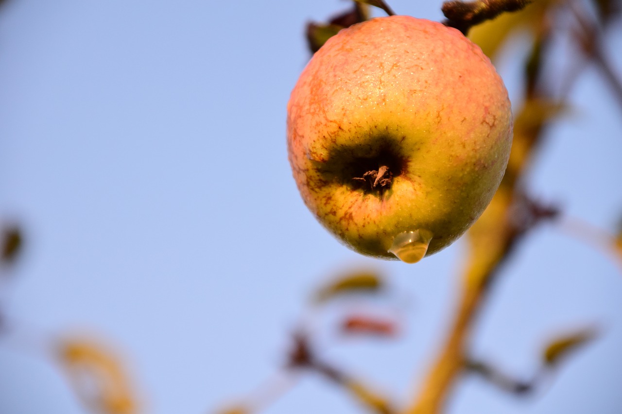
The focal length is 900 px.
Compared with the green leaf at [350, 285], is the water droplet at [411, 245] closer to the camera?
yes
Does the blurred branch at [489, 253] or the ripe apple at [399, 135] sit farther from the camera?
It's the blurred branch.
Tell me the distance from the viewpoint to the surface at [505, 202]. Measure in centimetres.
Maybe 44 centimetres.
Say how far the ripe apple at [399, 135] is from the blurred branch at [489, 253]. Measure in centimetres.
It's about 18 centimetres.
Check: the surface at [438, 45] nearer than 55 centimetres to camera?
yes
